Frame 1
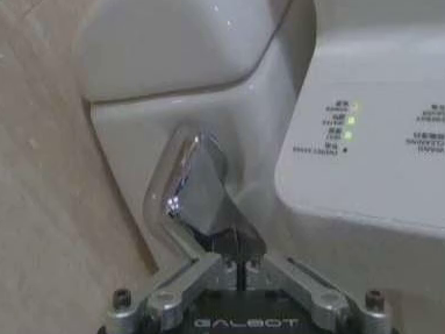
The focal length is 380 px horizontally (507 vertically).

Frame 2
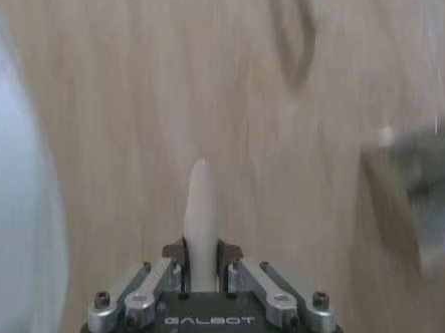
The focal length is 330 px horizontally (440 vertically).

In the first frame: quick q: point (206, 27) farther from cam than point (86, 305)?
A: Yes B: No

B

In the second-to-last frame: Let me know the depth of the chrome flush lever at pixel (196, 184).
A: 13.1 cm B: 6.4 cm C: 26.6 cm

C

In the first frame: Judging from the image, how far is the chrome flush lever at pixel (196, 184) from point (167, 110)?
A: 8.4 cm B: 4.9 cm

B

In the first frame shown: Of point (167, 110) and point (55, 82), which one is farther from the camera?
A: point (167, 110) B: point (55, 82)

B

